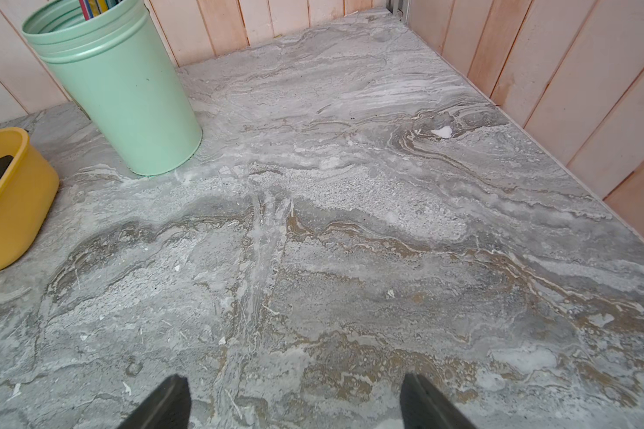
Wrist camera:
How should I move, left or right, to get my gripper in line with the mint-green pen cup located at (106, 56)?
Left.
Along the tool's pointing axis, how far past the tip is the mint-green pen cup in centimetres? No need to be exact. Spell it out.
Twenty-four centimetres.
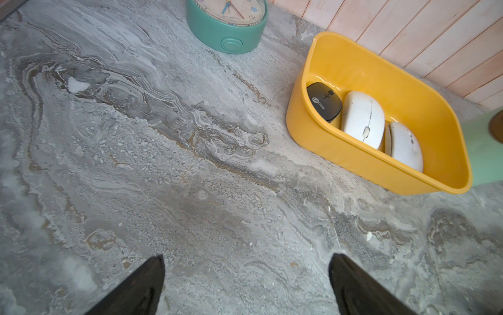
How should I move, left or right, to get my gripper in line with the storage box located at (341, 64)?
Right.
Along the tool's pointing axis, how far past the tip is the green clock in centimetres? No need to be exact. Spell it out.
Twenty-two centimetres.
